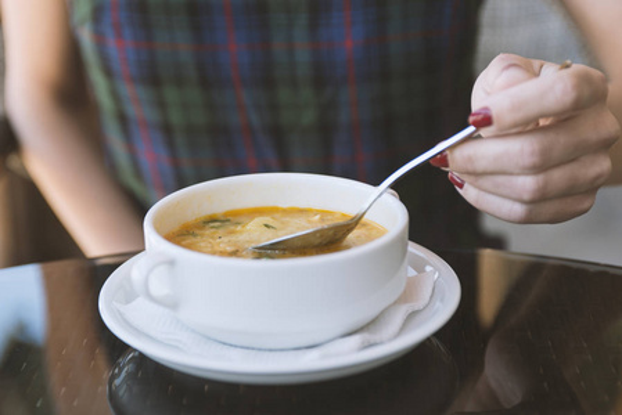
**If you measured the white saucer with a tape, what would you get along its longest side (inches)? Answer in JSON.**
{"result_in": 5.7}

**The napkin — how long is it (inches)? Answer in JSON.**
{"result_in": 5.4}

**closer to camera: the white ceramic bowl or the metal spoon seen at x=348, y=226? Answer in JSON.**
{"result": "white ceramic bowl"}

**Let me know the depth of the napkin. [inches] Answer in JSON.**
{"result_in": 19.3}

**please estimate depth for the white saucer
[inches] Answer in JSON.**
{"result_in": 18.3}

